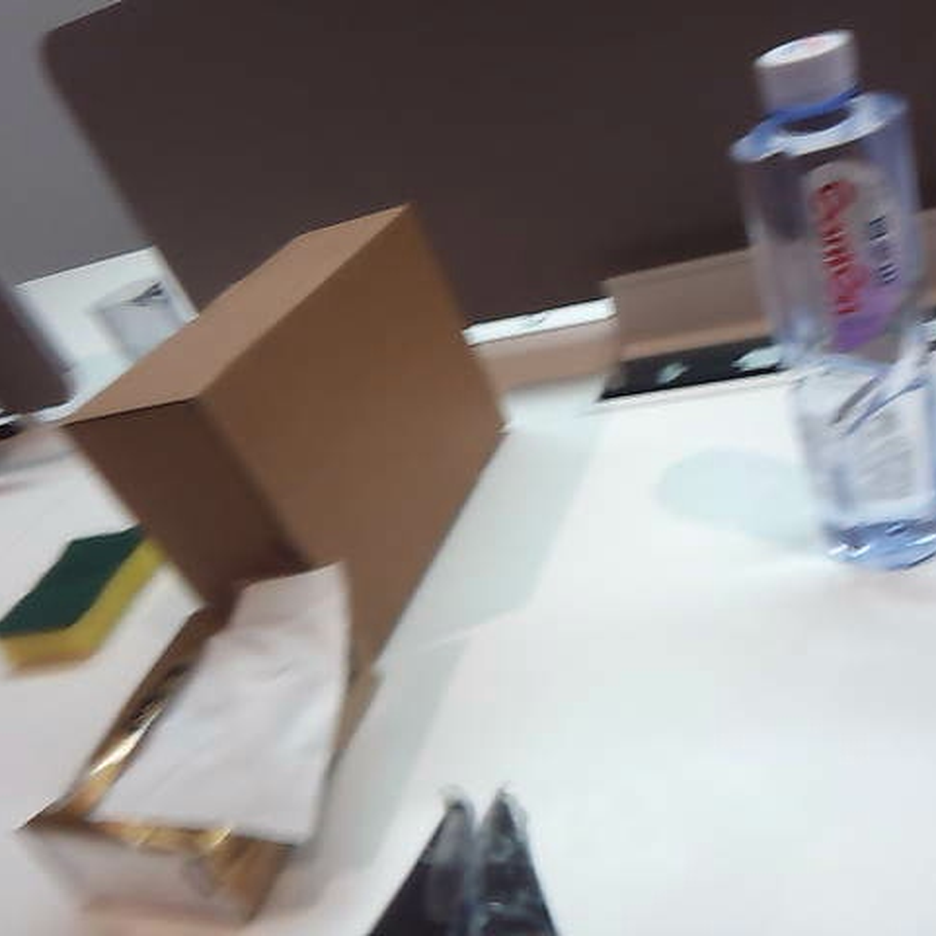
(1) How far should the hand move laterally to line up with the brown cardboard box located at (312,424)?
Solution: Left by 12.9 cm.
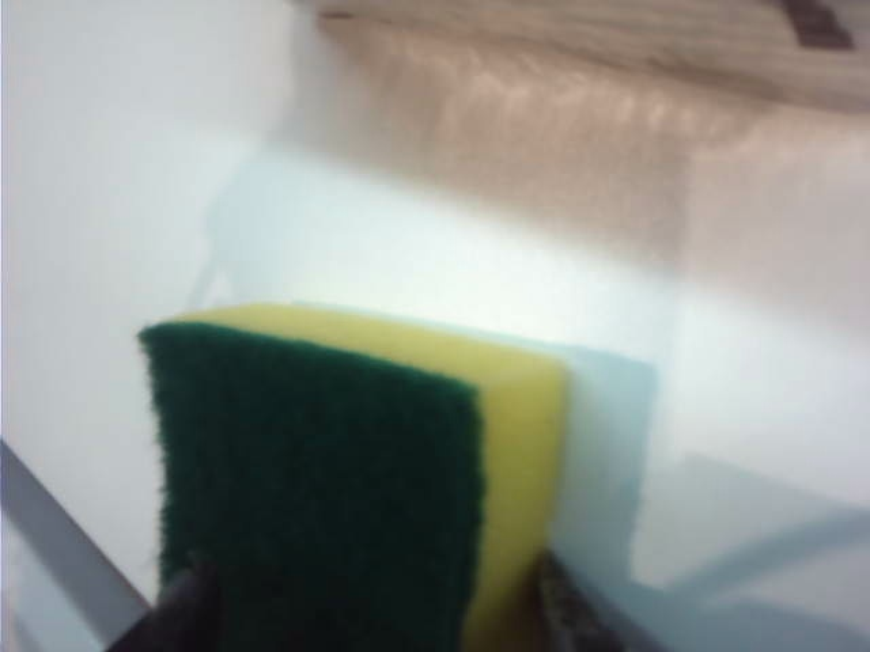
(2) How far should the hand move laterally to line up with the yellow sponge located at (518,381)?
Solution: Right by 1.9 cm.
